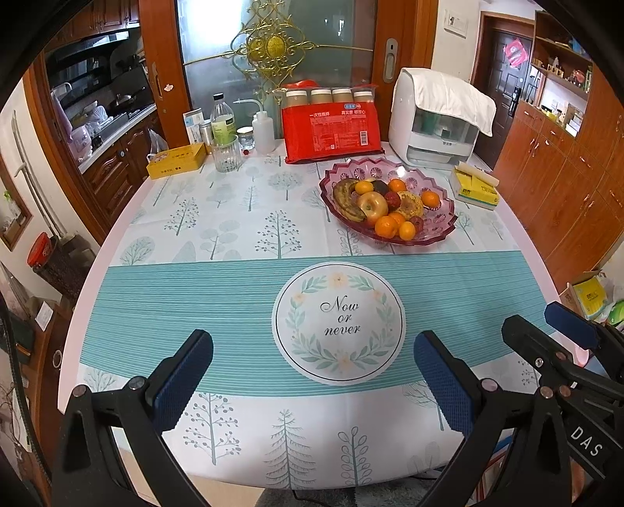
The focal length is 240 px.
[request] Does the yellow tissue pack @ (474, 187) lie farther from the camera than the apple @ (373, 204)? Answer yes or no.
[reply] yes
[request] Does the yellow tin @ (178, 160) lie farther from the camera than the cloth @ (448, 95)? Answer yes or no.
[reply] yes
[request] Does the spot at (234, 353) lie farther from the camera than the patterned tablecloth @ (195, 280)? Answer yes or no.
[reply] no
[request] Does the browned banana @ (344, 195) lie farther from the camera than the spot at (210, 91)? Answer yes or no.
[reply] no
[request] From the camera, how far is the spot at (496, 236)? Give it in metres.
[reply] 0.46 m
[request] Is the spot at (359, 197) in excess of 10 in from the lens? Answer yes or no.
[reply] yes
